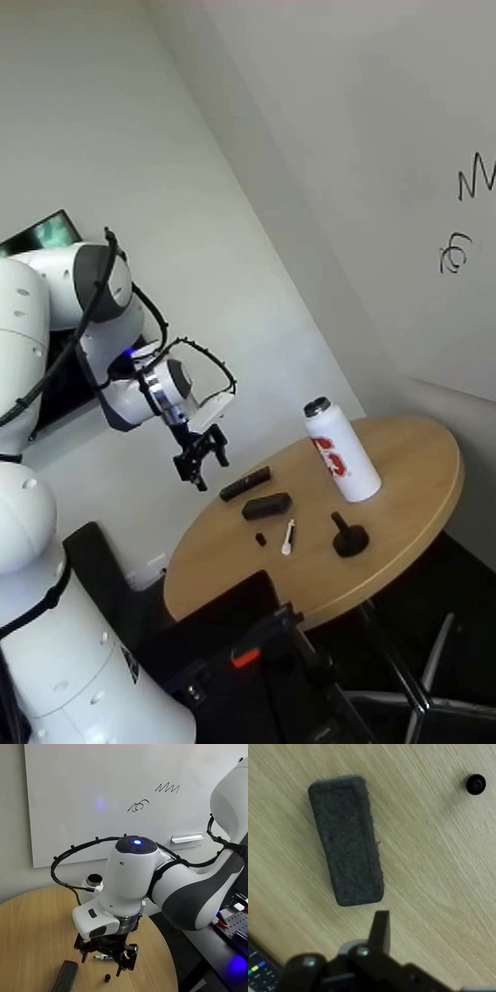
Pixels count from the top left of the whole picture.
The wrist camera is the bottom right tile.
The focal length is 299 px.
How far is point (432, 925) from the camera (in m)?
0.366
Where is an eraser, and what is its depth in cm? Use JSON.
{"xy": [347, 843], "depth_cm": 29.0}
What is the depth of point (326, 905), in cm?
35.3
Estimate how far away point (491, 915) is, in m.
0.359
